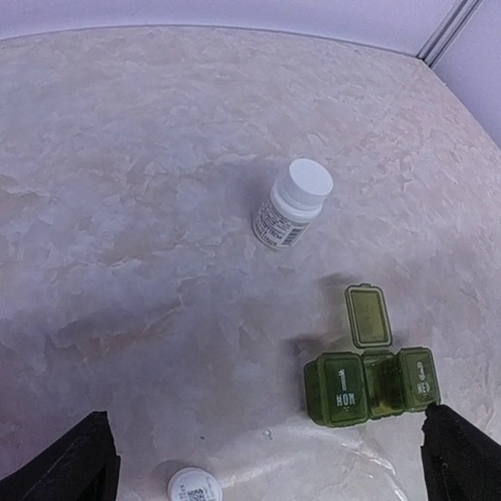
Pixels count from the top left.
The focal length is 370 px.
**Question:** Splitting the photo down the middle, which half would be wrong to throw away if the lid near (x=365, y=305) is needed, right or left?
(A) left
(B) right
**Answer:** (B) right

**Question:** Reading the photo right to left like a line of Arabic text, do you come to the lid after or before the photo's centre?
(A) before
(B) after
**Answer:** (A) before

